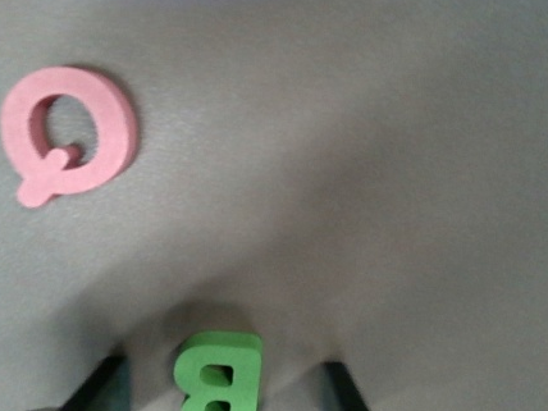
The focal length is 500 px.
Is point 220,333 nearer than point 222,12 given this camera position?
No

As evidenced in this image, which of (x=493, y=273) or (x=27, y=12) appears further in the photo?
(x=493, y=273)

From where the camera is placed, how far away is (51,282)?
0.141 metres

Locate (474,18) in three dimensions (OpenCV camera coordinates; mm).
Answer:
(50, -47, 125)

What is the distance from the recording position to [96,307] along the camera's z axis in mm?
143

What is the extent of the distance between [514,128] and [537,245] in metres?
0.034

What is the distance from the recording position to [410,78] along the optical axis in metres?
0.129

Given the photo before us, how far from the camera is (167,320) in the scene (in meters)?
0.145

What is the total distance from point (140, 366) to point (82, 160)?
6.4cm

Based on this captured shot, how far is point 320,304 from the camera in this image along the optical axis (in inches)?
5.69

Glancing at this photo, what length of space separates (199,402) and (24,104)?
0.311 feet

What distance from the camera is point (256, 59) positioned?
0.415 feet

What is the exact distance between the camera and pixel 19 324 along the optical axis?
144 millimetres

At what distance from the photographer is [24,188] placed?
0.126m

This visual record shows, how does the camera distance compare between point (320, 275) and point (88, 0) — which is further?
point (320, 275)

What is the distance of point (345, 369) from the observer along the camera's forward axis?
0.148 m

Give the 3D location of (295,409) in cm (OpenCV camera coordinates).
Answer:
(0.6, 6.3, 15.4)

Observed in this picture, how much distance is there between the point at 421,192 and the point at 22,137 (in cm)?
10.6

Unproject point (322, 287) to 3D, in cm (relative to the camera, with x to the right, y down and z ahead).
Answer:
(1.4, 2.4, 14.3)

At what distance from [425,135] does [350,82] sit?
0.081 ft

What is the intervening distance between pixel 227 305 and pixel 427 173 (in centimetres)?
6.7
